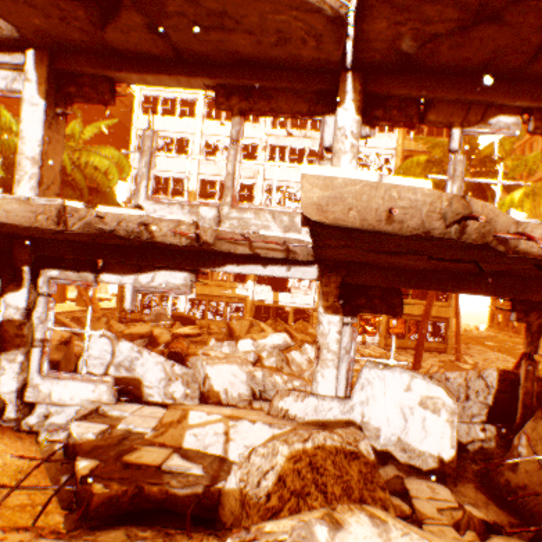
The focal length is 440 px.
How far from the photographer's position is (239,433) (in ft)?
19.7

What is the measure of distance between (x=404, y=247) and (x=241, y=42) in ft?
13.6

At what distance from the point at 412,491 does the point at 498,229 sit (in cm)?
326

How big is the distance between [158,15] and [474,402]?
7.60 meters

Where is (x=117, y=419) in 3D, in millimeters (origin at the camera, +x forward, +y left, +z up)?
(6871, 2295, -2261)

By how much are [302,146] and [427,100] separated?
1076 inches

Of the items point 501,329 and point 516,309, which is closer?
point 516,309

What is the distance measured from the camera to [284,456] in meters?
4.51

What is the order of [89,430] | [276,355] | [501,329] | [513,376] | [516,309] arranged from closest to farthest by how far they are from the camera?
[89,430], [516,309], [513,376], [276,355], [501,329]

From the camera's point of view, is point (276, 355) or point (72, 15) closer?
point (72, 15)

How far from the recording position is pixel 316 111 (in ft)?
23.5

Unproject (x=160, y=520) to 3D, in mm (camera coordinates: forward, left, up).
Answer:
(5056, 1236, -2840)

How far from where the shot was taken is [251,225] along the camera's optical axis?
7.21 metres

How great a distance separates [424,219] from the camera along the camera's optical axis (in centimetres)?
295

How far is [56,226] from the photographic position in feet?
17.6

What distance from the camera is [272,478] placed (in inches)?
172

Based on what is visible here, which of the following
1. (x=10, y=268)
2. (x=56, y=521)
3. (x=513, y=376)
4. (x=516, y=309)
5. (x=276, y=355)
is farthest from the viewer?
(x=276, y=355)

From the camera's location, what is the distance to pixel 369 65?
22.0 ft

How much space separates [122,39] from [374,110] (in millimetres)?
3821

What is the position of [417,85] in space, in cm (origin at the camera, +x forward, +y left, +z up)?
(681, -230, 287)

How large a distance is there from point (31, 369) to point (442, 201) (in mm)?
7179

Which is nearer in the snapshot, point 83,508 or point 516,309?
point 83,508

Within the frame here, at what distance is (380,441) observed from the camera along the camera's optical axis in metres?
5.99
